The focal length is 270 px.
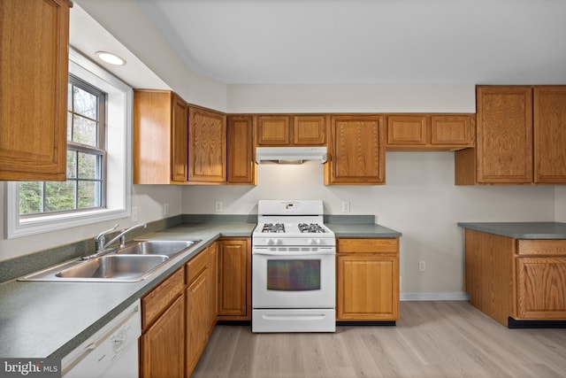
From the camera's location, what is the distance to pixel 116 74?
6.39 ft

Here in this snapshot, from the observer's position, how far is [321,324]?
8.09ft

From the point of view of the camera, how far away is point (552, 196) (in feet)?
10.6

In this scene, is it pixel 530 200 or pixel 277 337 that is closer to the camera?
pixel 277 337

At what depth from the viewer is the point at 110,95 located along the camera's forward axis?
2121 mm

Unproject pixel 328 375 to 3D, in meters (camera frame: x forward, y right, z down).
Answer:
(1.92, 0.32, 1.30)

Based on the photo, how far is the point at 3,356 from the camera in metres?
0.70

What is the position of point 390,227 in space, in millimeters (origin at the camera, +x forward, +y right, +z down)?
(3225, 1262, 447)

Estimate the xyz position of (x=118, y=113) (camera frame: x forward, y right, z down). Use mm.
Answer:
(2129, -1272, -583)

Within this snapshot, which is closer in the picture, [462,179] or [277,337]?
[277,337]

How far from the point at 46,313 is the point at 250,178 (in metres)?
2.13

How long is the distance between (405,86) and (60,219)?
124 inches

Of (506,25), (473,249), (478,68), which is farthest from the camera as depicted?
(473,249)

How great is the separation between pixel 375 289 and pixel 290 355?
3.17 feet

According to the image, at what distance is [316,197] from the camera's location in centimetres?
322

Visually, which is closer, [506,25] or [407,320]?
[506,25]

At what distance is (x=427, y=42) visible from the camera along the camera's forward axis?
7.04ft

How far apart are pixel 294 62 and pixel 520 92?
2451mm

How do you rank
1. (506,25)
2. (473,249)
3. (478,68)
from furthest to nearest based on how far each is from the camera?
1. (473,249)
2. (478,68)
3. (506,25)

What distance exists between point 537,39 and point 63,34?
10.0 ft

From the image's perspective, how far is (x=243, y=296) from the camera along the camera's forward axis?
8.43ft

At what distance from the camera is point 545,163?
2.87 metres

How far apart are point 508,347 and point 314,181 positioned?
2.25 meters
